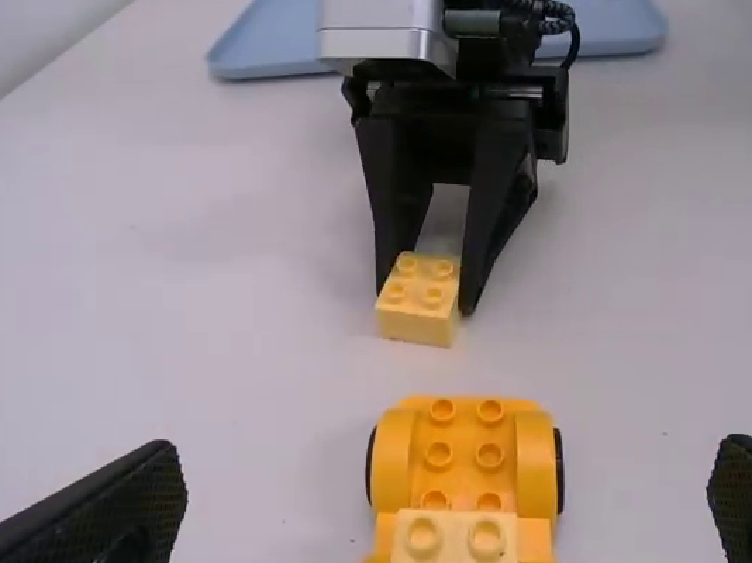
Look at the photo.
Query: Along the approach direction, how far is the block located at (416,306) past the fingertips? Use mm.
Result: 127
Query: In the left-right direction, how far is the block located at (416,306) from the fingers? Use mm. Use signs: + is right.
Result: -13
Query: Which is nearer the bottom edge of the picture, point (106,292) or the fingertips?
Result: the fingertips
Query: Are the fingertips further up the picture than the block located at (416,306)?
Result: no
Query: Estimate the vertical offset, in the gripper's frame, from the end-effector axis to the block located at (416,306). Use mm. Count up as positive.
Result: -40
